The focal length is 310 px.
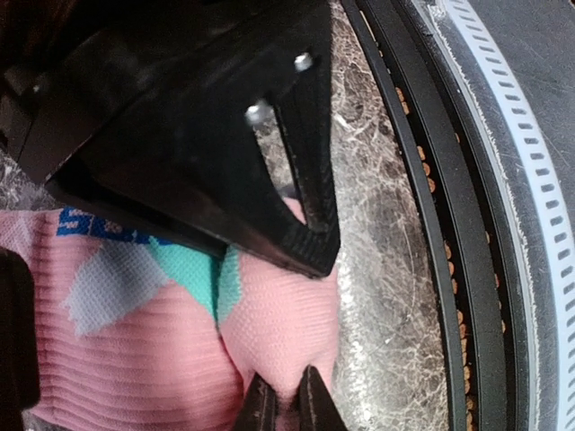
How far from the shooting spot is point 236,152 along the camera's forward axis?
4.8 cm

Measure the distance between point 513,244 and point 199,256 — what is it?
15.9 centimetres

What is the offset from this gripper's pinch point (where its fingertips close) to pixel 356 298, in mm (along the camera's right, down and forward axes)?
(29, -18, 30)

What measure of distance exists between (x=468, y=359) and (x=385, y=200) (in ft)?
0.30

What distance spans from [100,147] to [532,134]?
232mm

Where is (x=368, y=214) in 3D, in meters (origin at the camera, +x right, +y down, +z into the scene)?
(0.038, -0.001, 0.130)

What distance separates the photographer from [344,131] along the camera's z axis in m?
0.14

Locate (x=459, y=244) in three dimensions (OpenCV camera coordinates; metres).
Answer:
(0.087, 0.014, 0.133)

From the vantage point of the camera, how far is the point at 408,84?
152 mm

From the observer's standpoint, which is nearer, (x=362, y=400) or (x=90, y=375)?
(x=90, y=375)

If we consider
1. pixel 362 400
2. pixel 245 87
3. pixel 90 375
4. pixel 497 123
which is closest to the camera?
pixel 245 87

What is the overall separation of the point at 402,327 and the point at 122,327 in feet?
0.36

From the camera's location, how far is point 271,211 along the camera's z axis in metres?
0.06

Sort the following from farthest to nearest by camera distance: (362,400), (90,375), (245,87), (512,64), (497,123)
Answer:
(512,64) → (497,123) → (362,400) → (90,375) → (245,87)

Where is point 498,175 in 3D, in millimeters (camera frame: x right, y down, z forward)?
(122, -23, 142)

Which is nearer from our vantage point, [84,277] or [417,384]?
[84,277]

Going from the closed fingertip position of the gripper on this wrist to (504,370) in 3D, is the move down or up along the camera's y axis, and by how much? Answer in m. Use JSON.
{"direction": "down", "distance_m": 0.029}

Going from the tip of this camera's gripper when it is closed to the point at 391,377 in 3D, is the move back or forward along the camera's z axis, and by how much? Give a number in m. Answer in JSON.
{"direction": "forward", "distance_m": 0.023}

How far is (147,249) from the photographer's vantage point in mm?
94

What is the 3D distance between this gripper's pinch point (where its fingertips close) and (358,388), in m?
0.04

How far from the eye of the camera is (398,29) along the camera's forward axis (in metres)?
0.16

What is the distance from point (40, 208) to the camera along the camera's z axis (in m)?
0.11

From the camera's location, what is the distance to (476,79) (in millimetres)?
158

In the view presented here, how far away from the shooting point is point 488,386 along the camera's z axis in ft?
0.38

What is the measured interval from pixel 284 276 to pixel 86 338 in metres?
0.07

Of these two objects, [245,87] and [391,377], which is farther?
[391,377]

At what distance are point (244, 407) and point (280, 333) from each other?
0.073 ft
